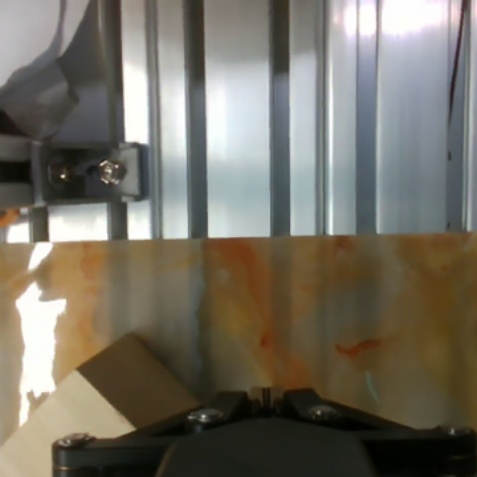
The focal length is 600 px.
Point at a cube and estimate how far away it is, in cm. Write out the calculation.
Position in the image: (100, 406)
Edge pixels: (4, 444), (166, 368)
Apparent size = √((166 − 4)² + (444 − 368)²) = 179 px
Actual size ≈ 7.5 cm
Distance from the camera = focal length × actual size ÷ apparent size = 600 × 7.5 ÷ 179 = 25.1 cm
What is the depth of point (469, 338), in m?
0.272
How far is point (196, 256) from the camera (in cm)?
28.7
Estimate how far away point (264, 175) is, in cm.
28.0
